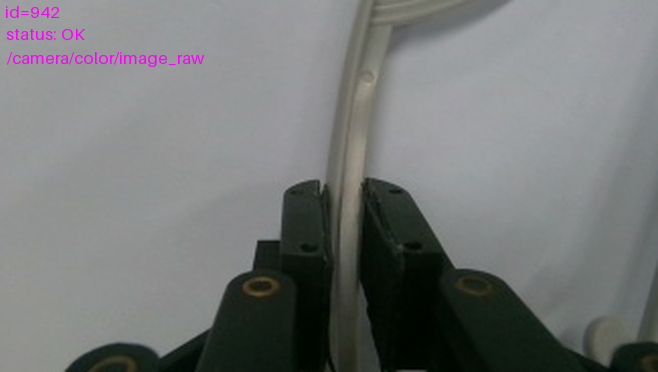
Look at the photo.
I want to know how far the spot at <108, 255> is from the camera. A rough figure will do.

About 4 inches

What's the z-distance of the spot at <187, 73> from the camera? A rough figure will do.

About 5 inches

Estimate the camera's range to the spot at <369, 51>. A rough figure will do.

About 4 inches

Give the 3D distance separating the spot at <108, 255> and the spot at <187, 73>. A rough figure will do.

About 2 inches

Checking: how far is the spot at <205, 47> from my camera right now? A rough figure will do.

About 5 inches

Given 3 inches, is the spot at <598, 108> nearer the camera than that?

No

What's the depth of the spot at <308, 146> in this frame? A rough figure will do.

About 5 inches

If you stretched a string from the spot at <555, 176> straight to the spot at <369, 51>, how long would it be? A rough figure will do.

About 2 inches

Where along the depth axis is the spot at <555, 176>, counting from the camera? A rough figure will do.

About 5 inches

